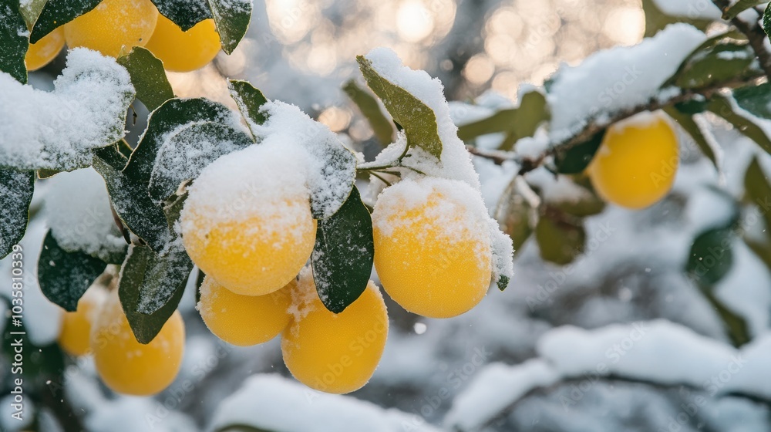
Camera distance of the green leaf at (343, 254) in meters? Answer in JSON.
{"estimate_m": 0.415}
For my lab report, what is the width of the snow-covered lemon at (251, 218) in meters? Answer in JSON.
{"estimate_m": 0.060}
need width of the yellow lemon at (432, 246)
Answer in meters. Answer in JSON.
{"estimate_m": 0.058}
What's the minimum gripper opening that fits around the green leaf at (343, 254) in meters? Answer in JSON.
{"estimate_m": 0.030}
